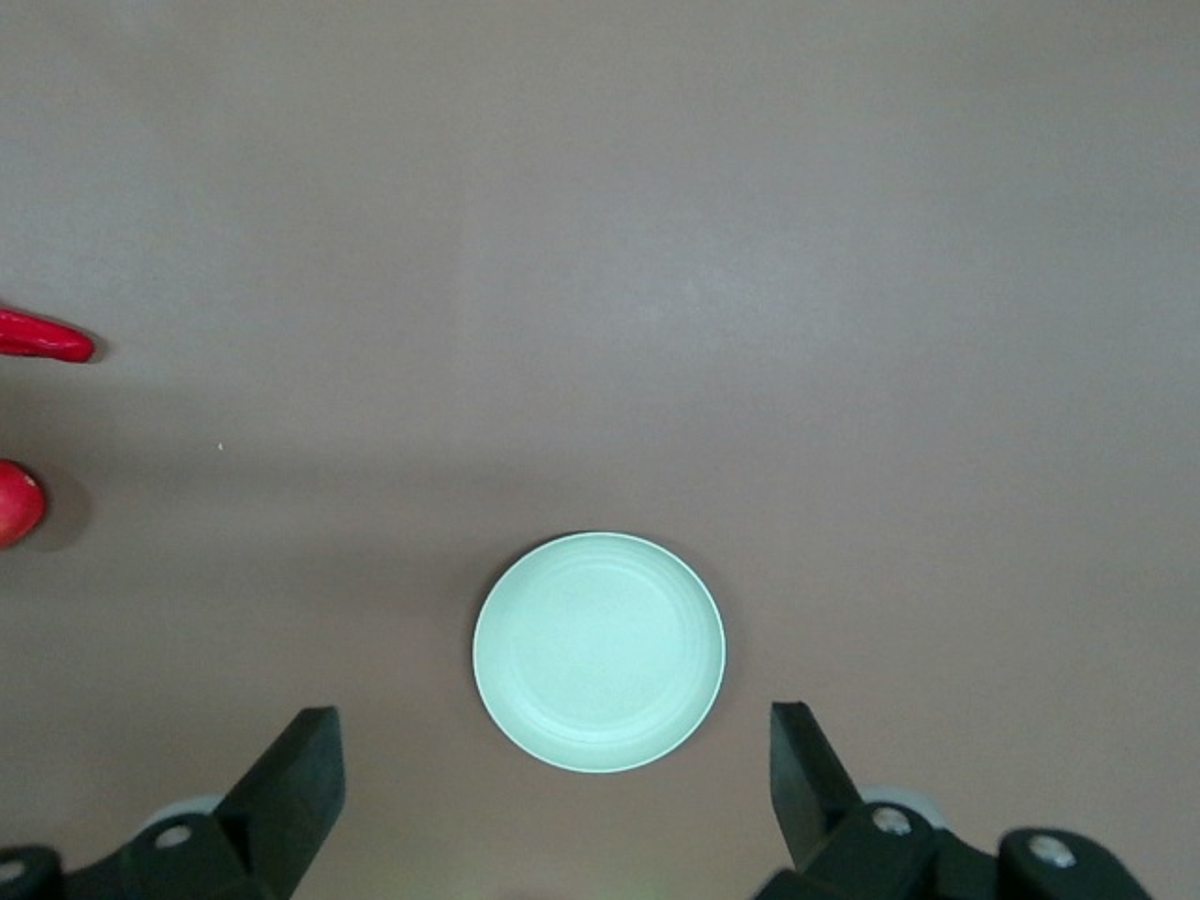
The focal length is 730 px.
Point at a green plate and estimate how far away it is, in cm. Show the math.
Pixel: (600, 653)
Opposite edges: (473, 653), (726, 653)
Size in the image = 726 − 473 = 253 px
Physical size ≈ 22.5 cm
Depth = focal length × physical size ÷ size in the image = 730 × 22.5 ÷ 253 = 64.9 cm
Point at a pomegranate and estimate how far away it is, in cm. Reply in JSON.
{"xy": [17, 503], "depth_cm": 58.8}
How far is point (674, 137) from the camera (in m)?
0.61
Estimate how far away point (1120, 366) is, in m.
0.64
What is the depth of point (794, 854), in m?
0.13
